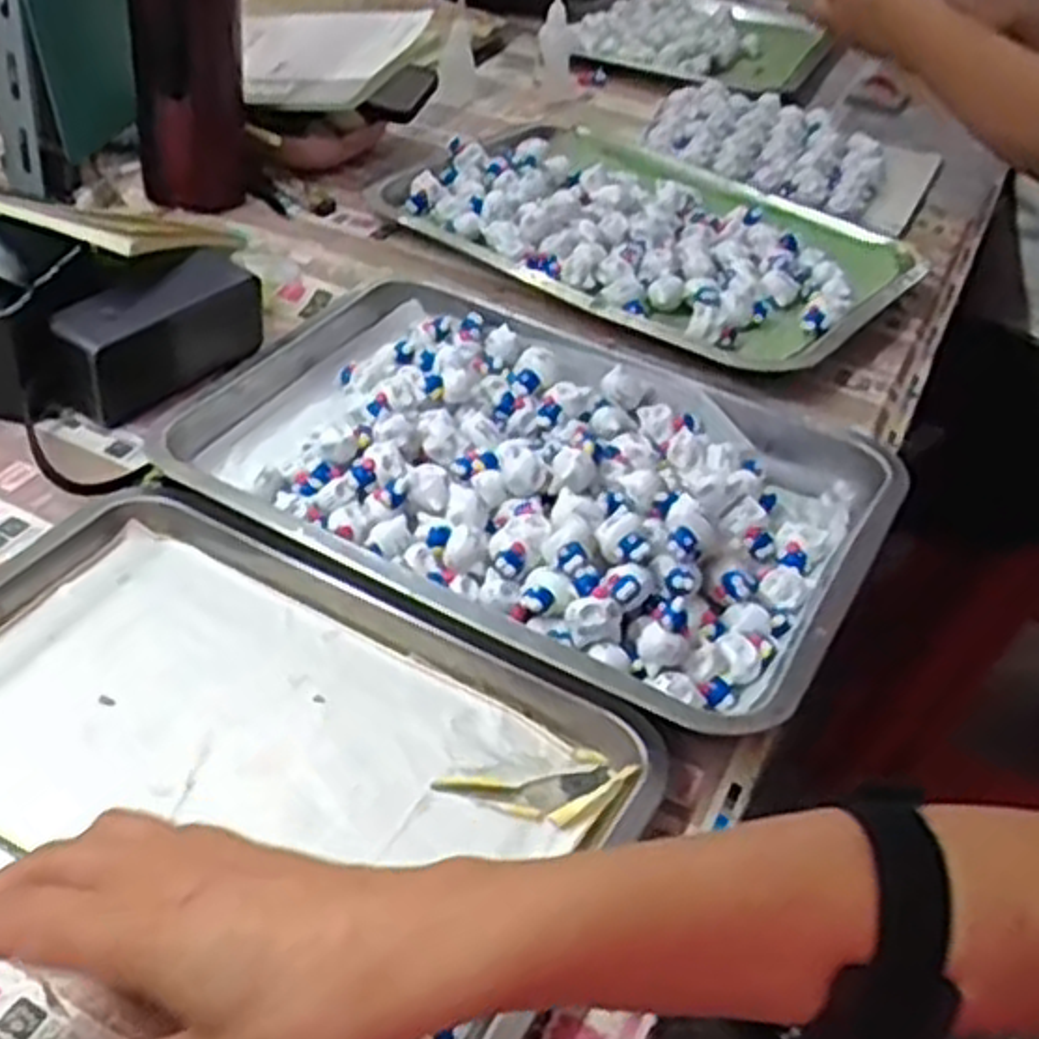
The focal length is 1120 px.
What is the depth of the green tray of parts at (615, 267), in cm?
78.7
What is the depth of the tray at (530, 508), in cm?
60.1
